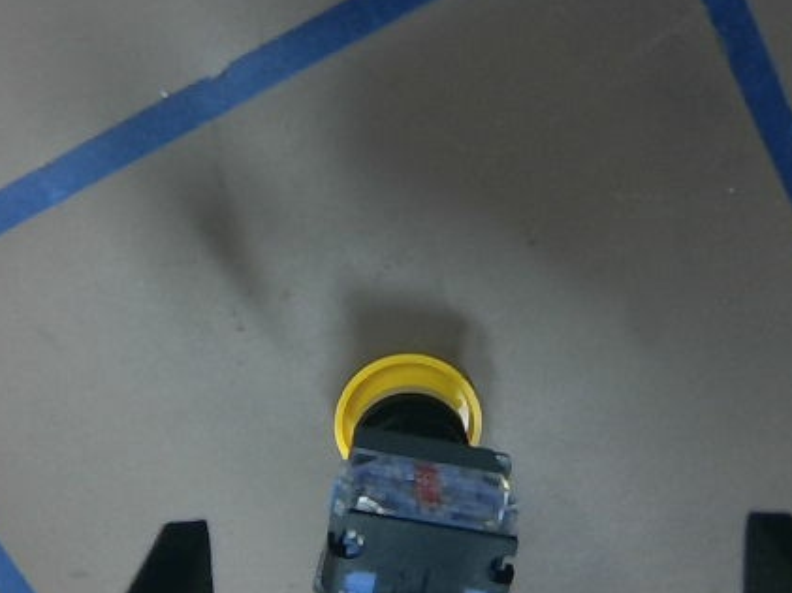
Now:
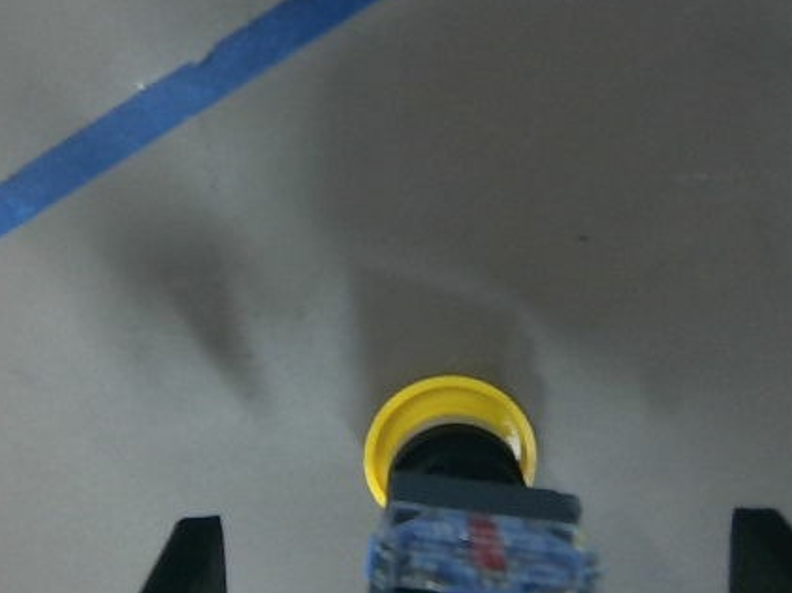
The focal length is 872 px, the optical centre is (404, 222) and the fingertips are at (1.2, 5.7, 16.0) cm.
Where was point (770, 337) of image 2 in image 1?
[686, 336]
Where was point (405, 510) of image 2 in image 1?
[364, 455]
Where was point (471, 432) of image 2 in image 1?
[427, 401]
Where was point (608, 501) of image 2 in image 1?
[542, 468]
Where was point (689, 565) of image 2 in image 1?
[610, 528]
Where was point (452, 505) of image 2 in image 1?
[403, 454]
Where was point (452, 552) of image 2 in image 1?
[398, 487]
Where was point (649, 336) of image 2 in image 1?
[584, 329]
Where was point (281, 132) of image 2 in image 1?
[280, 140]
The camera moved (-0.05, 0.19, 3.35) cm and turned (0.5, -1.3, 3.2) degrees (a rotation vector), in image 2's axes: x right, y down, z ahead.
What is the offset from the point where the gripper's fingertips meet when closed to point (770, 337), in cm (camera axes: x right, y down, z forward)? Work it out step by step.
In image 1: (686, 336)
Lens distortion: small
Corrected for the turn = (686, 336) rotated by (-0.5, 1.3, -3.2) degrees = (715, 328)
Parallax in x = 715 - 770 = -55 px
Pixels from centre = 715 - 404 = 311 px
Depth = (focal length · move right - pixels from centre · move ahead) / parallax = (872 · (-0.05) - 311 · 3.35) / (-55) = (-43.6 - 1041.85) / (-55) = -1085.45 / (-55) = 19.7 cm
Right of the camera = (x - centre x) · depth / focal length = (770 - 404) · 19.7 / 872 = 8.3 cm
Down from the camera = (y - centre y) · depth / focal length = (337 - 222) · 19.7 / 872 = 2.6 cm
From the fingertips = (right, down, depth) - fingertips = (8.3, 2.6, 19.7) - (1.2, 5.7, 16.0) = (7.1, -3.1, 3.7) cm
Between the fingers? no
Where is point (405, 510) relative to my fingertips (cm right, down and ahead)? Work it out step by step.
In image 1: (364, 455)
Lens distortion: small
Corrected for the turn = (364, 455) rotated by (-0.5, 1.3, -3.2) degrees = (397, 464)
Parallax in y = 464 - 510 = -46 px
Pixels from centre = 464 - 222 = 242 px
Depth = (focal length · move down - pixels from centre · move ahead) / parallax = (872 · 0.19 - 242 · 3.35) / (-46) = (165.68 - 810.7) / (-46) = -645.02 / (-46) = 14.0 cm
Right of the camera = (x - centre x) · depth / focal length = (405 - 404) · 14.0 / 872 = 0.0 cm
Down from the camera = (y - centre y) · depth / focal length = (510 - 222) · 14.0 / 872 = 4.6 cm
From the fingertips = (right, down, depth) - fingertips = (0.0, 4.6, 14.0) - (1.2, 5.7, 16.0) = (-1.2, -1.1, -2.0) cm
Between the fingers? maybe
